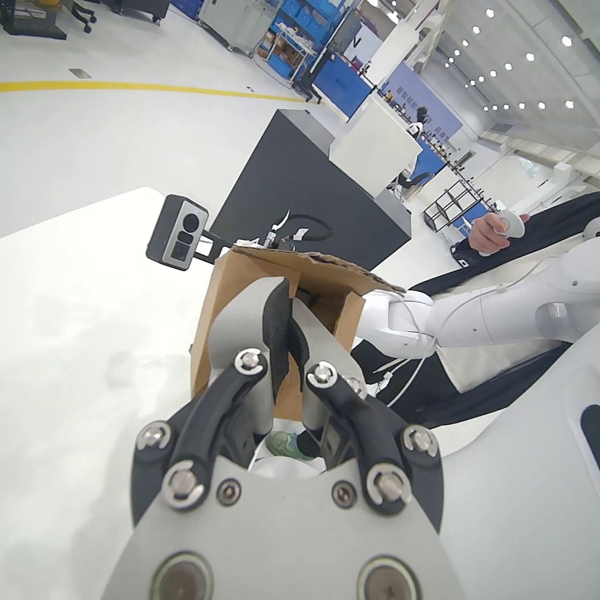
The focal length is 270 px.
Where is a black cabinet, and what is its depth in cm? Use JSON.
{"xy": [296, 169], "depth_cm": 110.3}
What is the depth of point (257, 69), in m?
4.82
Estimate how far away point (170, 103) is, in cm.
238.4
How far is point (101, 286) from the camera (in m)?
0.50
